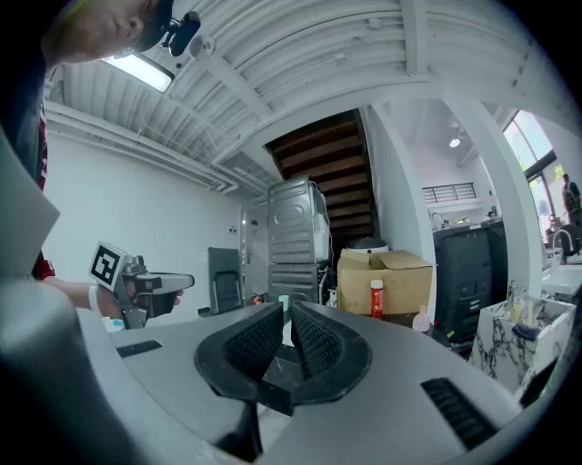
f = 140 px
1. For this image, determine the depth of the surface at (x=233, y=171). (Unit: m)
Roughly 2.01 metres.
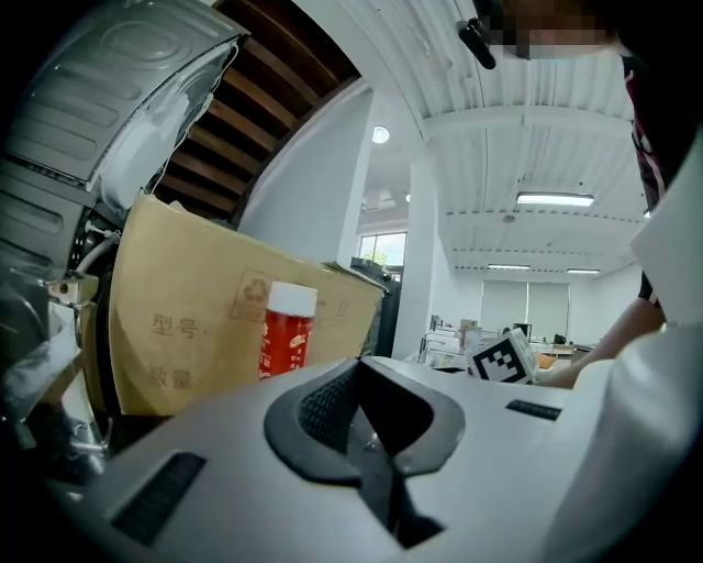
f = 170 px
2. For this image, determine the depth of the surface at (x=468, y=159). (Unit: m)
Roughly 1.56 metres.
